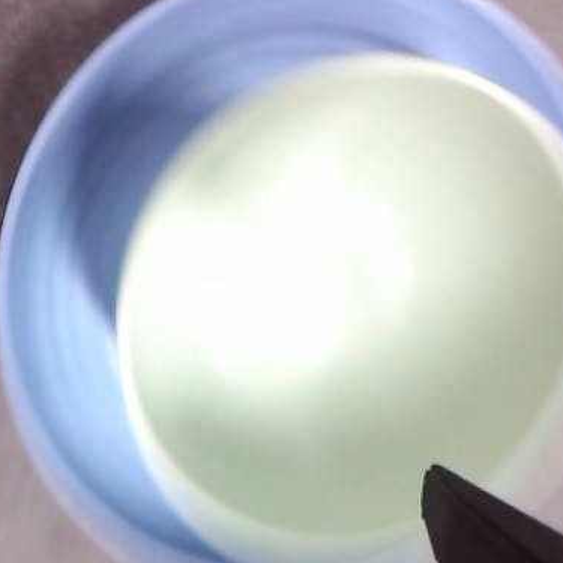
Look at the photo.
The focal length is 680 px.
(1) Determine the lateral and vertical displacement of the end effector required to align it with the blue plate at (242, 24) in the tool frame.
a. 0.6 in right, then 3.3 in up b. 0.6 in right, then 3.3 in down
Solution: a
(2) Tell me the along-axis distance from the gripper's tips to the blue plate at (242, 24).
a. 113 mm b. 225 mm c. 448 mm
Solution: a
